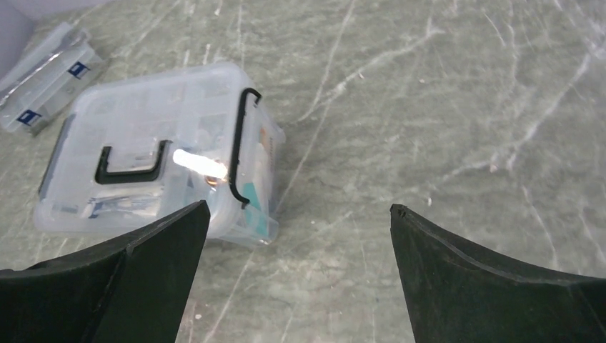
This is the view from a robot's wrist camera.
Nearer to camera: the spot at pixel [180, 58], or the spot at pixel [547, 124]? The spot at pixel [547, 124] is closer to the camera.
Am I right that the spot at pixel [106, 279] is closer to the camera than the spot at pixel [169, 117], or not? yep
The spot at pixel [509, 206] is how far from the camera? About 0.306 metres.
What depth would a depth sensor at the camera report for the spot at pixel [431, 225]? About 0.110 metres from the camera.
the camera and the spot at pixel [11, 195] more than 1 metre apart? nope
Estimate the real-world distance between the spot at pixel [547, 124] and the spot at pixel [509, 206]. About 0.100 metres, straight-line.
